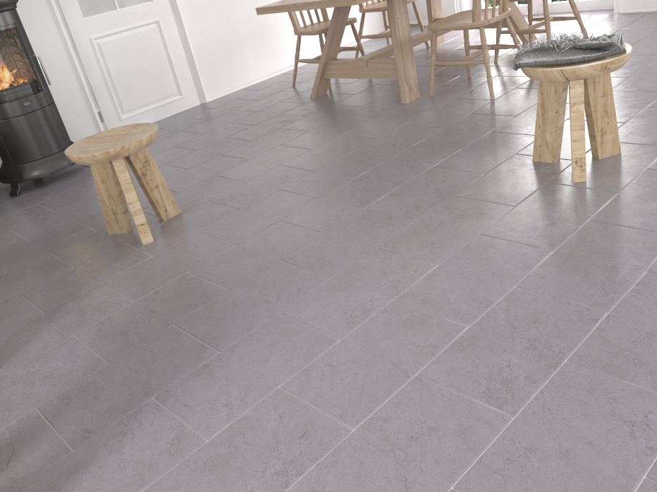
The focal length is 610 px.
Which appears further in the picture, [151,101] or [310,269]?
[151,101]

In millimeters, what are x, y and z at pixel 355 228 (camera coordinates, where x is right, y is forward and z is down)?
(115, 2584, -73)

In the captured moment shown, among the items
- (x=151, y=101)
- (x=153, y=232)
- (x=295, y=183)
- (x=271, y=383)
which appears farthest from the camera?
(x=151, y=101)

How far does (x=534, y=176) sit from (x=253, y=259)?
1.27m

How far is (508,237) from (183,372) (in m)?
1.24

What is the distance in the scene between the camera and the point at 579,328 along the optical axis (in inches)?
67.6

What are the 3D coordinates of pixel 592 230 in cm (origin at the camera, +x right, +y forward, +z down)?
(94, 217, -6)

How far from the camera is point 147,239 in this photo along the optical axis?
2898 mm

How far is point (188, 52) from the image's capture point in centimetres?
532

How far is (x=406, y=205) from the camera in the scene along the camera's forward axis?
2.68m

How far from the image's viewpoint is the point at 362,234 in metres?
2.52

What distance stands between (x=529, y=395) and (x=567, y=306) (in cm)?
40

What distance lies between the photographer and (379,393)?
5.42 ft

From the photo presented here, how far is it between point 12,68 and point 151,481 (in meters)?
3.29

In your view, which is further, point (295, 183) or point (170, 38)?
point (170, 38)

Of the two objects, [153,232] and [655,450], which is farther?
[153,232]

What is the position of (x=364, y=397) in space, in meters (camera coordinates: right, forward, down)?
(0.10, 1.65, 0.41)

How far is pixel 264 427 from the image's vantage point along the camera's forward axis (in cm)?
163

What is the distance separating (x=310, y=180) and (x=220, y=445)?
1826 millimetres

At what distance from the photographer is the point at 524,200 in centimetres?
250

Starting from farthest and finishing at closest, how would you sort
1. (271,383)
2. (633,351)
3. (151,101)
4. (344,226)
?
(151,101) → (344,226) → (271,383) → (633,351)

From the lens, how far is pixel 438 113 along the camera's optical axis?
12.4 feet

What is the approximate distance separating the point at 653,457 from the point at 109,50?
4742 millimetres
